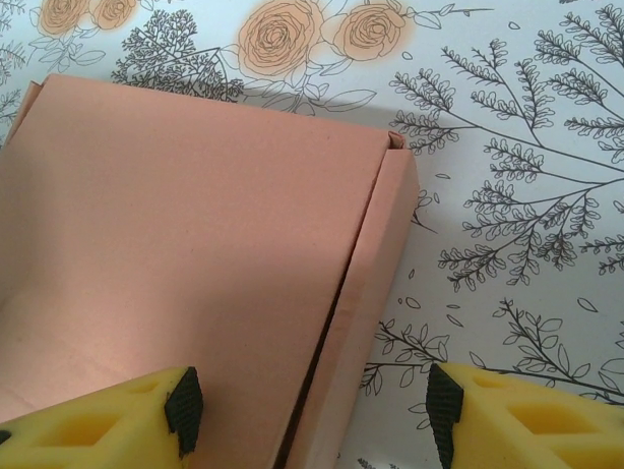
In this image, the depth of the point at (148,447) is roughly 0.07 metres.
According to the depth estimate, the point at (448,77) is 0.14 metres from the camera.
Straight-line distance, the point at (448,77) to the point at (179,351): 0.13 metres.
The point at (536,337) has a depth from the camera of 0.12 metres.
